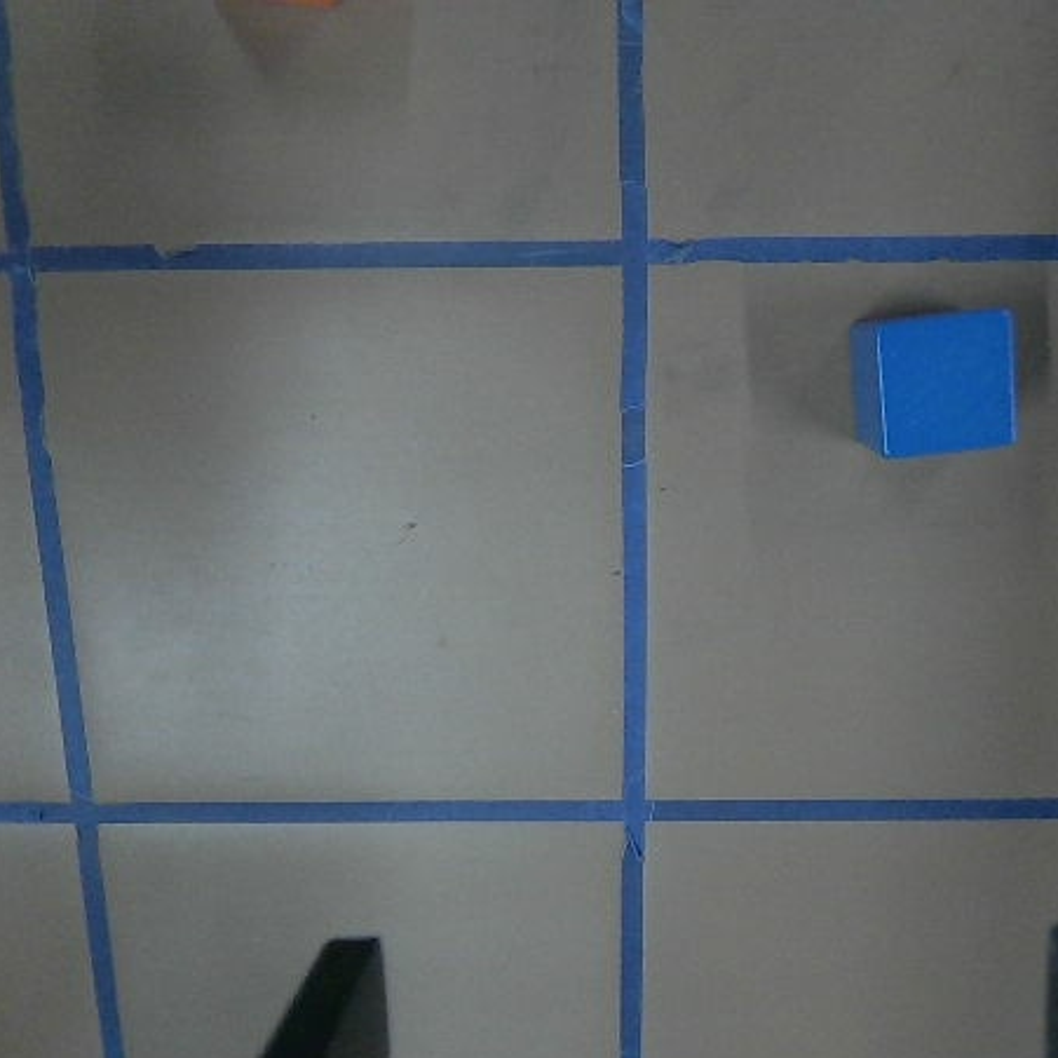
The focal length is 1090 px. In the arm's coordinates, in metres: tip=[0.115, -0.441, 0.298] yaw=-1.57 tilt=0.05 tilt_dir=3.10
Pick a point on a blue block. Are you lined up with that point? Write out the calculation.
Blue block: pixel (934, 376)
Going straight down, the gripper lands at: (664, 593)
Gap right in the image ≈ 0.097 m
Gap up in the image ≈ 0.087 m
Image right, in the arm's axes = (cos(yaw), sin(yaw)) = (cos(-1.57), sin(-1.57)) = (0.001, -1.000)
Image up, in the arm's axes = (-sin(yaw), cos(yaw)) = (1.000, 0.001)
Move = gap right × image right + gap up × image up = 0.097 × (0.001, -1.000) + 0.087 × (1.000, 0.001) = (0.087, -0.097) m
Goal = tip + move = (0.115, -0.441) + (0.087, -0.097) = (0.202, -0.538) m
Length of the move = √(0.087² + (-0.097)²) = 0.130 m
Lined up (within 0.02 m)? 0.130 ≥ 0.02, so no
